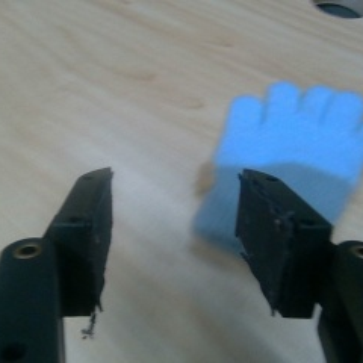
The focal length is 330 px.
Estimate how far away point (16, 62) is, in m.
0.244
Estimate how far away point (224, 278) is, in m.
0.156
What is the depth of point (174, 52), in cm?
24.2
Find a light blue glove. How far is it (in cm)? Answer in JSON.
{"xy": [297, 162], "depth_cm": 17.3}
